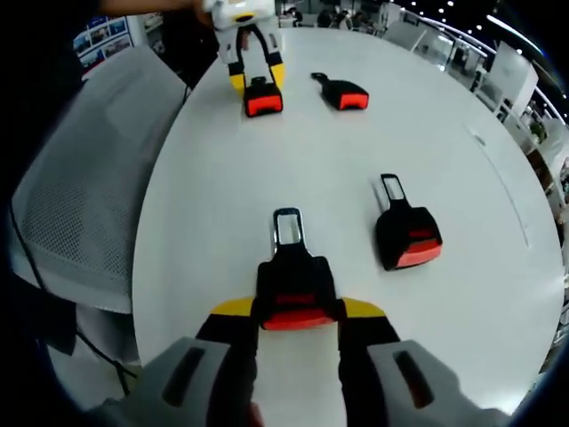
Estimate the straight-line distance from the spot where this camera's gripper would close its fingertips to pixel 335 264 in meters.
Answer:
0.042

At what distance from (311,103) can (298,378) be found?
0.314 metres

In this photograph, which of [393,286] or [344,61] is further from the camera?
[344,61]

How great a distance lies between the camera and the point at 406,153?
18.9cm

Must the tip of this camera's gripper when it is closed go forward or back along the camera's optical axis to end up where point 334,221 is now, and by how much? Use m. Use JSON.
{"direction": "forward", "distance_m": 0.027}

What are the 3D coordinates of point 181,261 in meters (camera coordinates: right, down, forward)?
(-0.094, 0.038, 0.141)

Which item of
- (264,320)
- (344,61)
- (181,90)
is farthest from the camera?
(344,61)

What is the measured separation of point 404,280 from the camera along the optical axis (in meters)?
0.127

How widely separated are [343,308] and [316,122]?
20.9 cm

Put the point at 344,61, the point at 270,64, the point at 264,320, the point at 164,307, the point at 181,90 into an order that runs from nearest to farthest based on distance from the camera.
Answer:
the point at 264,320
the point at 164,307
the point at 270,64
the point at 181,90
the point at 344,61

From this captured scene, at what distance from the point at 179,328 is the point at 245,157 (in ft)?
0.585

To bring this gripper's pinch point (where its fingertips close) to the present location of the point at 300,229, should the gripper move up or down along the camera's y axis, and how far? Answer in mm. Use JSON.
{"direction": "up", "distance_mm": 52}

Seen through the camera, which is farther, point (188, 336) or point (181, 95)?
point (181, 95)

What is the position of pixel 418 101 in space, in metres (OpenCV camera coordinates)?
(0.259, -0.236, 0.261)

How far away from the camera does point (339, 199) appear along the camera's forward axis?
162 mm

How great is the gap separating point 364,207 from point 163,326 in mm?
207

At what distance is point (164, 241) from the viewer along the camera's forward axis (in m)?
0.150

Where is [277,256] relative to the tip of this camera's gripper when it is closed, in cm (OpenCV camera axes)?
(-1.3, -3.5, 0.3)

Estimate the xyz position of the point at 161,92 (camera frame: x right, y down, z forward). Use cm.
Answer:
(-24.4, -23.7, 23.2)

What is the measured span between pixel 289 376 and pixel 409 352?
93 mm

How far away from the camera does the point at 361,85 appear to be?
0.896ft

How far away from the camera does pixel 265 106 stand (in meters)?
0.210

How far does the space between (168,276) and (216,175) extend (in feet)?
0.360

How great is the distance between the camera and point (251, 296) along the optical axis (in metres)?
0.129

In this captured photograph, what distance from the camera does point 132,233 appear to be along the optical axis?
17.5 centimetres

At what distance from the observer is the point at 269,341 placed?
11.3 cm
